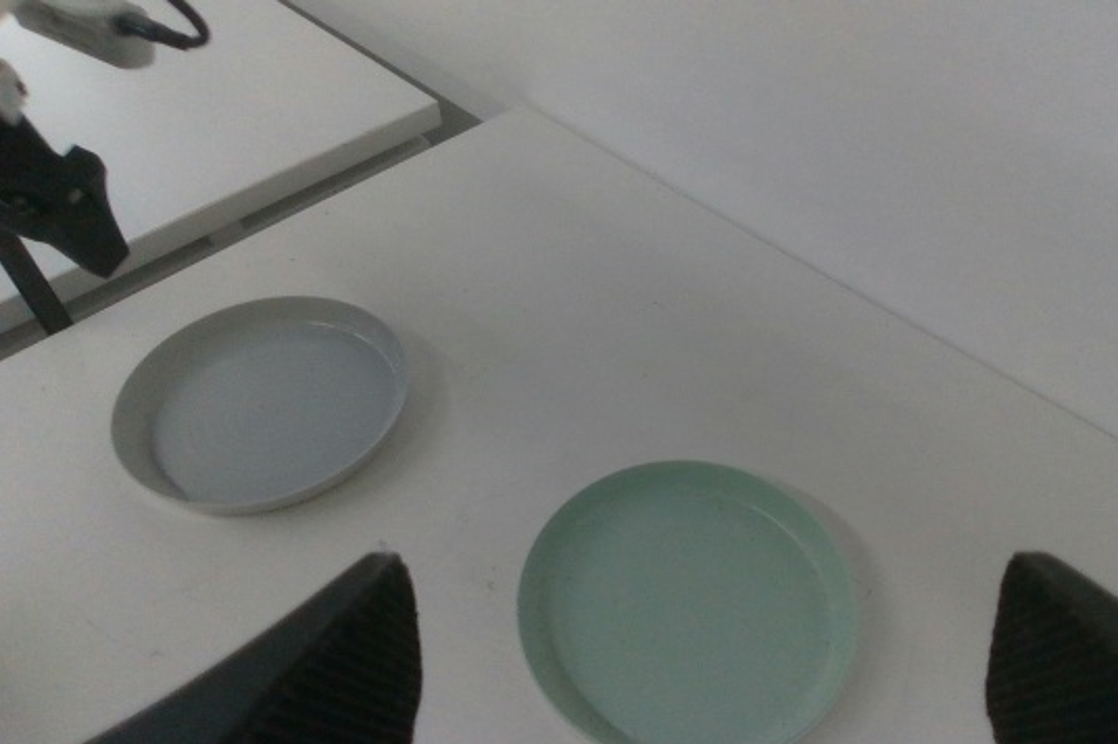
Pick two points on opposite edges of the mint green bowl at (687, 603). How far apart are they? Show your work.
Actual size: about 18.9 cm
Edge pixels: (518, 605), (856, 605)
Size in the image = 856 - 518 = 338 px
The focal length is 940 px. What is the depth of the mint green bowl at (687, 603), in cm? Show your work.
Distance from the camera = focal length * actual size / size in the image = 940 * 18.9 / 338 = 52.6 cm
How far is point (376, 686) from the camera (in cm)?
10.3
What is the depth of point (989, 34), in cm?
54.5
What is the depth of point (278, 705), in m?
0.08
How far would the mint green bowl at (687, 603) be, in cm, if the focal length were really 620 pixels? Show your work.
Distance from the camera = focal length * actual size / size in the image = 620 * 18.9 / 338 = 34.7 cm
